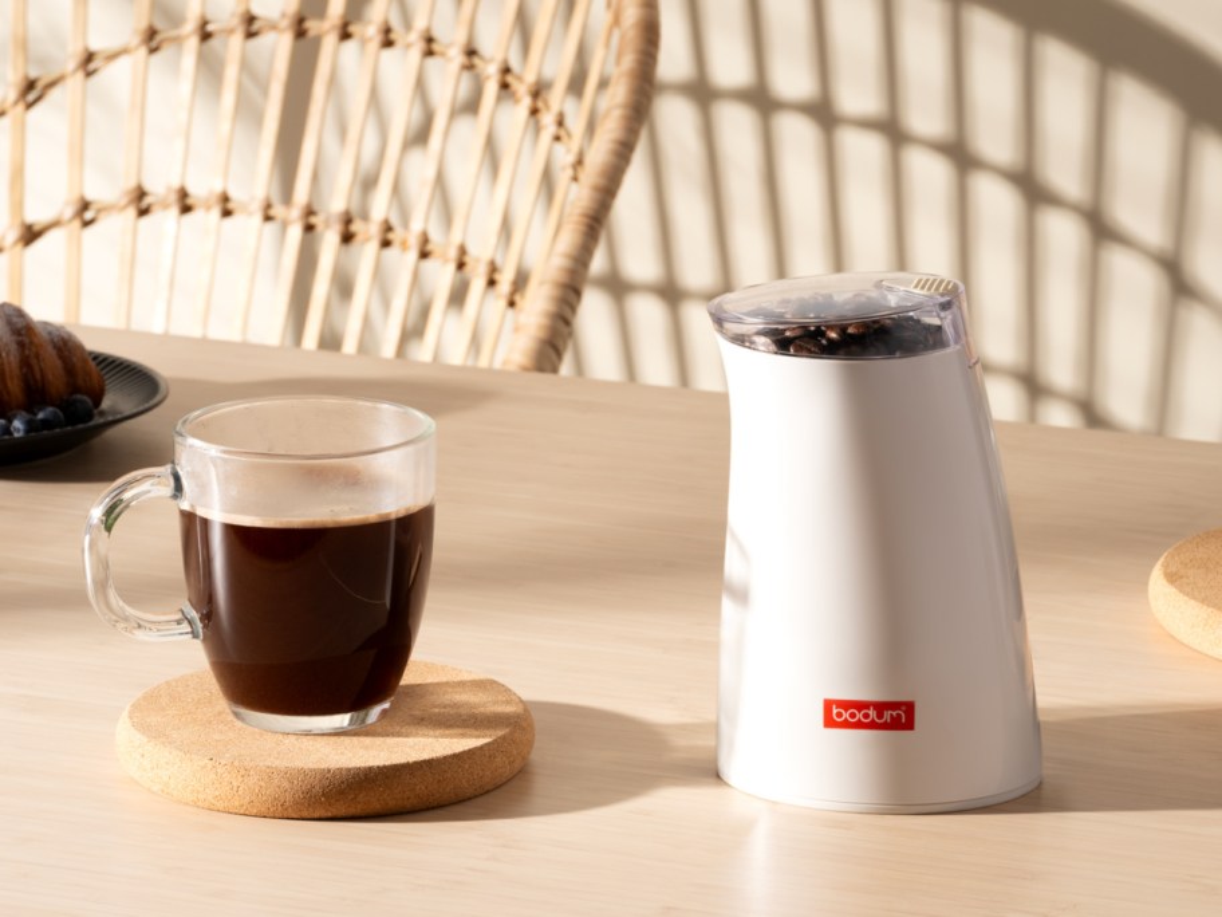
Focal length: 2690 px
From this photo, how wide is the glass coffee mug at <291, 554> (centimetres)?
roughly 11.2 cm
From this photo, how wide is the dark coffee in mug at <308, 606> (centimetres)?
roughly 7.4 cm
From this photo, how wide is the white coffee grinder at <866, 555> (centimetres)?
roughly 9.0 cm
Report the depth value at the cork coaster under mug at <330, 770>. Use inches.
Close to 33.3 in.
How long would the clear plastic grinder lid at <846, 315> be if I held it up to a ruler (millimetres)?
Looks like 79 mm.
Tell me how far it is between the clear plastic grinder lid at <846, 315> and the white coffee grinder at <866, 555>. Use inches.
I'd say 3.0 in.
